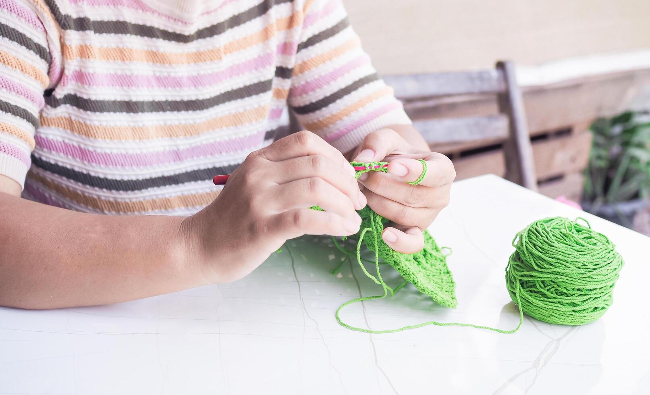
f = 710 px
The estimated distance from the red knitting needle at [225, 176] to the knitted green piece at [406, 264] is 0.152 m.
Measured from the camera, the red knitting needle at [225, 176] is 0.536 m away.
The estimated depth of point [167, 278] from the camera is 0.500 m.
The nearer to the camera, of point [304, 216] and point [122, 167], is point [304, 216].
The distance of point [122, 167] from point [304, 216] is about 0.231 m.
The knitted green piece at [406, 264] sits 0.543 m from the camera.
